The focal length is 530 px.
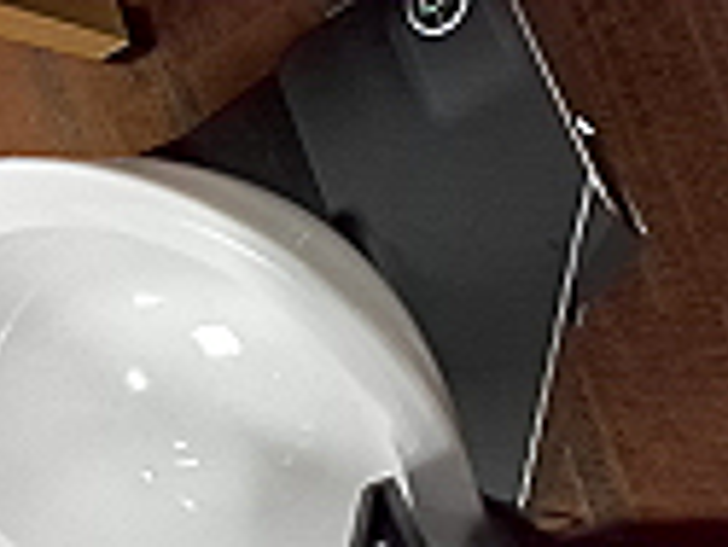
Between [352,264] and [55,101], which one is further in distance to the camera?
[55,101]

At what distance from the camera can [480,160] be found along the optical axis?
0.451 m

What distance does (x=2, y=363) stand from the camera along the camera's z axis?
156 mm

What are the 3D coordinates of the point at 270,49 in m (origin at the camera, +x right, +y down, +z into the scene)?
(-0.147, -0.353, 0.821)

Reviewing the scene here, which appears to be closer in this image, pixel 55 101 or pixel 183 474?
pixel 183 474

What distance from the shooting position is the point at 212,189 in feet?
0.431

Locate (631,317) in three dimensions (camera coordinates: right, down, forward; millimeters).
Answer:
(347, 57, 697)

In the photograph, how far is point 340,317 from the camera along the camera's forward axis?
0.120m

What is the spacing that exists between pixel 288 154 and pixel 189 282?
439mm

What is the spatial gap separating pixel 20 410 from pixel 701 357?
74.3cm

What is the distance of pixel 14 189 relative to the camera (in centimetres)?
12.3

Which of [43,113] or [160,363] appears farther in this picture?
[43,113]

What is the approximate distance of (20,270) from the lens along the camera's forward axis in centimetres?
14.3

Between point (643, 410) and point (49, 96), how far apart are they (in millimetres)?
1180

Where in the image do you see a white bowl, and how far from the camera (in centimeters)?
(131,363), 15.9 centimeters

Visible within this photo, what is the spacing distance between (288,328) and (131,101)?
0.960 meters

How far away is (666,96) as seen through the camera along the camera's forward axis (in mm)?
638

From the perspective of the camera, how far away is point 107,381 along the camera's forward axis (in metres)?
0.161
